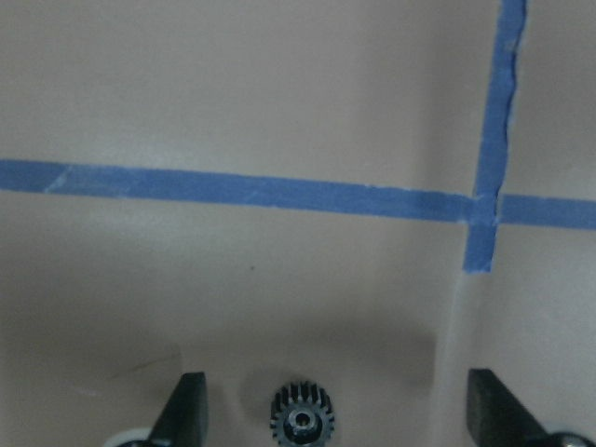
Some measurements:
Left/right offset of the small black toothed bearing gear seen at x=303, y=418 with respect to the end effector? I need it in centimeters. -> Maybe 1.1 centimeters left.
